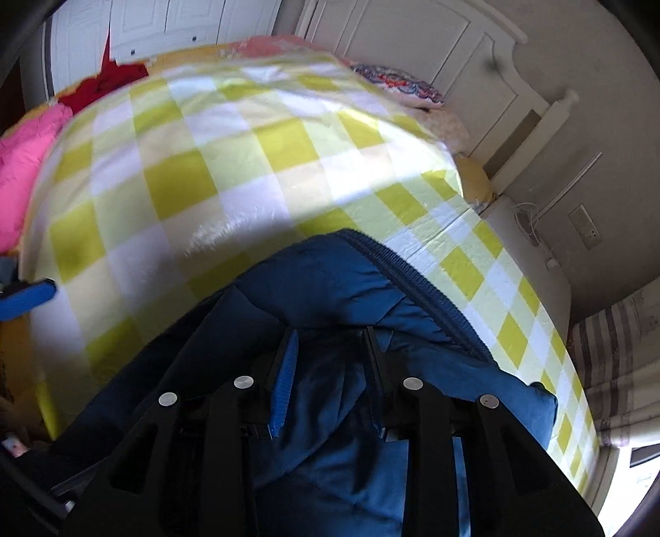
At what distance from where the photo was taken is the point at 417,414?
0.206 ft

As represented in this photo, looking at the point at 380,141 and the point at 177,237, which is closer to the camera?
the point at 177,237

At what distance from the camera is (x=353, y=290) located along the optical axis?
145mm

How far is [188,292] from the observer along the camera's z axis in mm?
172

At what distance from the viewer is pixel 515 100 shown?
587 mm

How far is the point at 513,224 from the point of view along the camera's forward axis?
2.356 ft

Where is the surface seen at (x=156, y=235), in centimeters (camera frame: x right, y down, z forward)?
(-14.5, -3.2, 17.4)

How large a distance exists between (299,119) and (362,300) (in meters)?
0.225

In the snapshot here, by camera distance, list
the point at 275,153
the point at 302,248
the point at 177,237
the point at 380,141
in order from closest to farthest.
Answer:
the point at 302,248, the point at 177,237, the point at 275,153, the point at 380,141

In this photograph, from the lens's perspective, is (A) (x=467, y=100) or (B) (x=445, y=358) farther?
(A) (x=467, y=100)

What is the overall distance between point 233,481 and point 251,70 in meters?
0.432

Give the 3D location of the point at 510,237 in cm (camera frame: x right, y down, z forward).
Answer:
(57.5, -11.6, 66.8)

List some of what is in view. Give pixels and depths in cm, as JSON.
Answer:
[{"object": "zip", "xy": [424, 297], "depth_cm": 15.1}]

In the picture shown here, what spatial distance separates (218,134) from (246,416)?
0.245m

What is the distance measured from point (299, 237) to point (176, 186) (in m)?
0.124

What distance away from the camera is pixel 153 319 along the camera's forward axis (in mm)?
154

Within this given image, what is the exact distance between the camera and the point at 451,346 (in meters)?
0.145

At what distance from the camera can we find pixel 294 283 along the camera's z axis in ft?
0.445
